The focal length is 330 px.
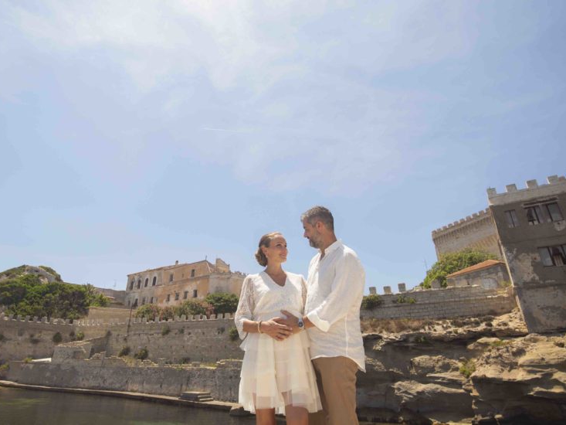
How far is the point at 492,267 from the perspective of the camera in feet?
77.9

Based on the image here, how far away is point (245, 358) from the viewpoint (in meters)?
3.32

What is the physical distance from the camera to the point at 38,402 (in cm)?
1931

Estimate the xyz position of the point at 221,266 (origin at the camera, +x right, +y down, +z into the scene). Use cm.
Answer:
(-910, 823, 4916)

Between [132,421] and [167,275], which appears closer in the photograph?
[132,421]

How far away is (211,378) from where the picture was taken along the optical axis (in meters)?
19.4

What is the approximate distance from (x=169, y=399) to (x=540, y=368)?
1868 centimetres

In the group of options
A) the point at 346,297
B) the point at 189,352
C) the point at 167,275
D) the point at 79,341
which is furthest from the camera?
the point at 167,275

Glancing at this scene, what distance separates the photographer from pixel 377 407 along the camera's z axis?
54.7 feet

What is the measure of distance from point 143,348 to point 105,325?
26.9 feet

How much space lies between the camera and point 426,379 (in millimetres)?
16253

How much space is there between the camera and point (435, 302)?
20.4m

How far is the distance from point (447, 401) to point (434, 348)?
246cm

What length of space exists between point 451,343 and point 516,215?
7.85m

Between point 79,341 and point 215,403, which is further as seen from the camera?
point 79,341

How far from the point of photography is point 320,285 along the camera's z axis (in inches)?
130

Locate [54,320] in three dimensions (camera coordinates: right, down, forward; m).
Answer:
(-26.19, 12.41, 38.14)

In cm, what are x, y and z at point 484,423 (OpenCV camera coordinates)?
(851, 893, 1354)

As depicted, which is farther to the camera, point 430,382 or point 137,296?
point 137,296

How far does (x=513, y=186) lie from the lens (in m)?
18.4

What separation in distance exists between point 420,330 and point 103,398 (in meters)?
20.8

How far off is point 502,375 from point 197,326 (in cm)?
2268

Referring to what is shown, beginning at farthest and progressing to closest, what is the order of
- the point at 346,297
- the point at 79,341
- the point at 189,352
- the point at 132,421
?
the point at 79,341 → the point at 189,352 → the point at 132,421 → the point at 346,297
